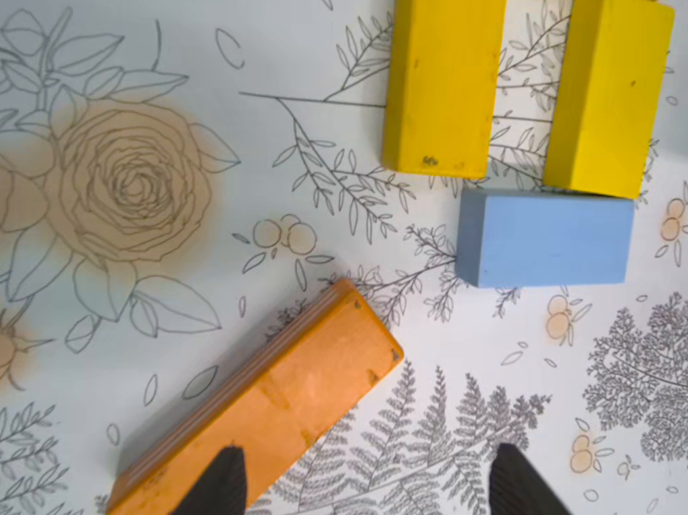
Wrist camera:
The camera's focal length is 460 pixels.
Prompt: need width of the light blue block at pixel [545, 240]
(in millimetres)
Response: 29 millimetres

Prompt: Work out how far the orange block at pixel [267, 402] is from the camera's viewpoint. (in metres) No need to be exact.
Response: 0.13 metres

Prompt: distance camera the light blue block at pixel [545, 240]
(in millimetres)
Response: 149 millimetres

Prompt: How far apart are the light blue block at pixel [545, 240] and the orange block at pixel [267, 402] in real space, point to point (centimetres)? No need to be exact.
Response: 10 centimetres

